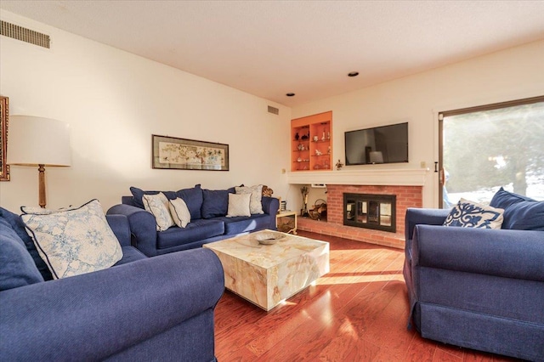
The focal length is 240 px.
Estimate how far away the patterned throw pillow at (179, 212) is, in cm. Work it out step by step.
Opposite edges: (174, 198), (185, 227)
Physical span ≈ 37.1 cm
Span in the image = √((185 - 174)² + (227 - 198)²) = 31 px
Depth = focal length · physical span / span in the image = 240 · 37.1 / 31 = 287.2 cm
